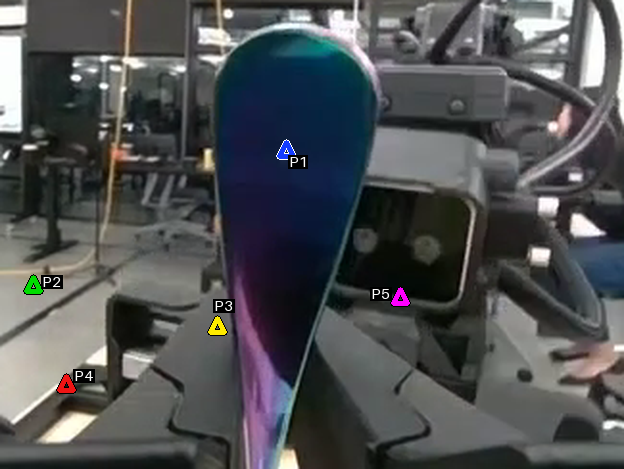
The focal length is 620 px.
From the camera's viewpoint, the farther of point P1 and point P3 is point P3.
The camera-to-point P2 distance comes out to 363.9 cm.
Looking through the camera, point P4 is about 65.4 cm away.
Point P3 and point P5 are 11.4 cm apart.
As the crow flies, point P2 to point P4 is 332.3 cm.
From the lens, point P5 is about 19.6 cm away.
